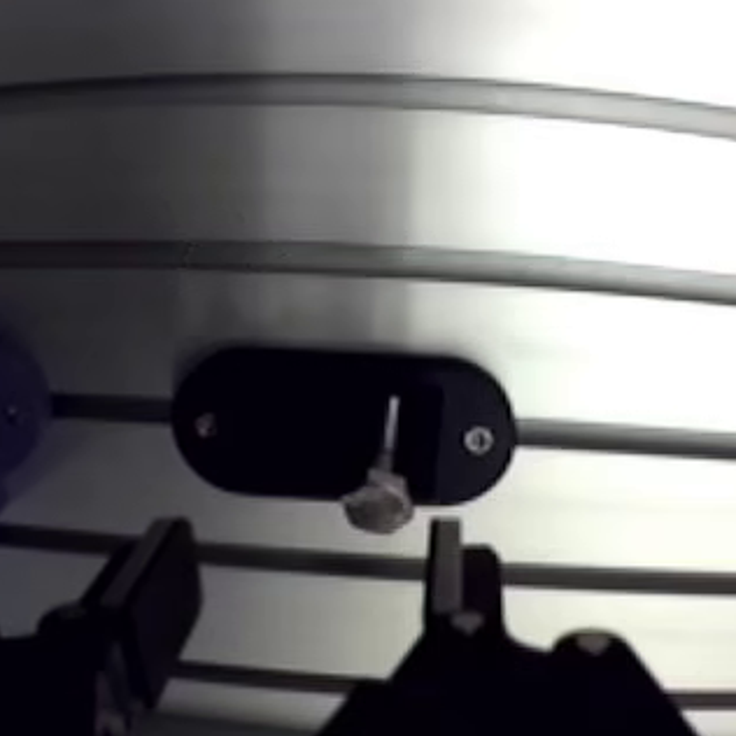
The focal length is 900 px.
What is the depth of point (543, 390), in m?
0.27
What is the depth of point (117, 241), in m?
0.26
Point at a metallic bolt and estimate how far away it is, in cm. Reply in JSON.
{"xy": [480, 436], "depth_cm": 26.2}
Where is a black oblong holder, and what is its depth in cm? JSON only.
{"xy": [278, 408], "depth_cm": 25.8}
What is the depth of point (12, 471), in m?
0.28
